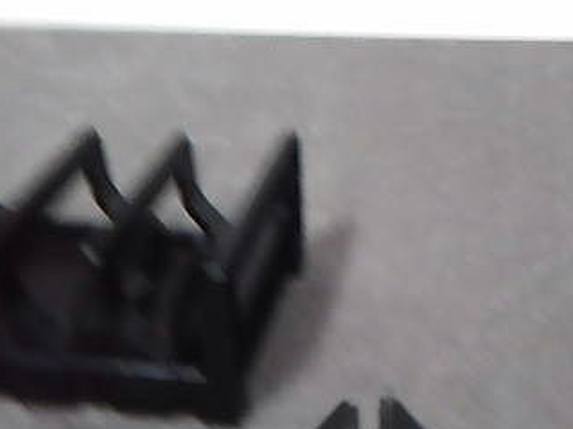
Input: Work out how far the rack @ 47,273 is from the camera's viewpoint.
[A] 2075 mm
[B] 1193 mm
[C] 686 mm
[D] 394 mm
Output: [D]
Input: In three-dimensional space, how far apart are the rack @ 47,273 and pixel 200,237?
[A] 104 mm
[B] 35 mm
[C] 50 mm
[D] 72 mm
Output: [D]
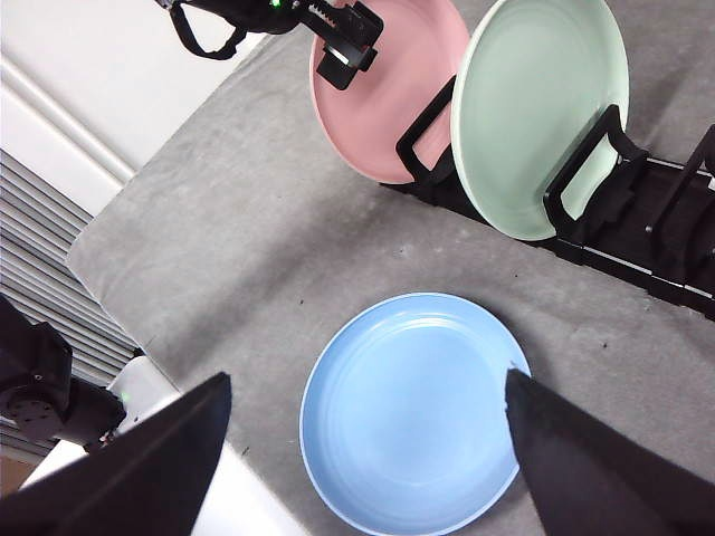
Input: Work out how far the desk @ 223,257 is from the camera's viewpoint.
[A] 648 mm
[B] 2935 mm
[C] 1072 mm
[D] 1773 mm
Output: [A]
Input: In three-dimensional space, how far apart are the desk @ 223,257 and the blue plate @ 413,409?
[A] 589 mm
[B] 1014 mm
[C] 1745 mm
[D] 342 mm
Output: [D]
